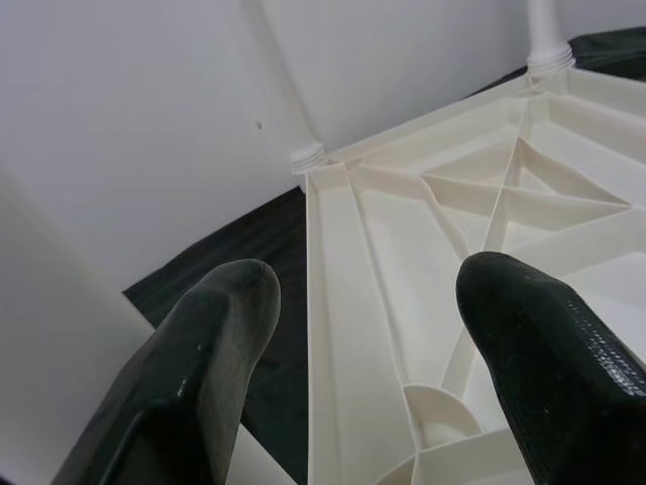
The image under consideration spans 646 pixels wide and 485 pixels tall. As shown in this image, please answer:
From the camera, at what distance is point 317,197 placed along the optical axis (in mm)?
497

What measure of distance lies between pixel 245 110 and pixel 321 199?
5.68 inches

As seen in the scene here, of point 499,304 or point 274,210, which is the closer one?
point 499,304

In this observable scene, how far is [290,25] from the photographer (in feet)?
1.560

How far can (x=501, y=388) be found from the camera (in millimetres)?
83

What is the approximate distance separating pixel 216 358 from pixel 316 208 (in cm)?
40.8

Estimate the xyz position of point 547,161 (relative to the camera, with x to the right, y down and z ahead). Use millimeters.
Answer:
(185, -68, 344)

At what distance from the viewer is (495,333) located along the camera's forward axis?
0.276ft

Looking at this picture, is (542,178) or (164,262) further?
(164,262)

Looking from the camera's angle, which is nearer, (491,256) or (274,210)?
(491,256)

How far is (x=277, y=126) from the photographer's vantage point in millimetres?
520

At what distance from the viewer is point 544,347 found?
6.6 centimetres

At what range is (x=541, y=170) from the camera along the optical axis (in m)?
0.349

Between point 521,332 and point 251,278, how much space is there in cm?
5.5

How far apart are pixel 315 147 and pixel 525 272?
48.1cm

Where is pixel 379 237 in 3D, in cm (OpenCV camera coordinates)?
(4.4, -0.3, 35.9)

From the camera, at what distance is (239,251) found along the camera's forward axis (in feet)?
1.603

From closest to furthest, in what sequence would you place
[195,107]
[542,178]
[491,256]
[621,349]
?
[621,349]
[491,256]
[542,178]
[195,107]

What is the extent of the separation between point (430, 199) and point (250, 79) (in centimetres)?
26.8

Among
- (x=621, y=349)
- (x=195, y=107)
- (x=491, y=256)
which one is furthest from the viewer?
(x=195, y=107)

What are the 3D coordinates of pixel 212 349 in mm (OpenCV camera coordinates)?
(-18, 17, 63)

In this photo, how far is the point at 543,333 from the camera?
66mm
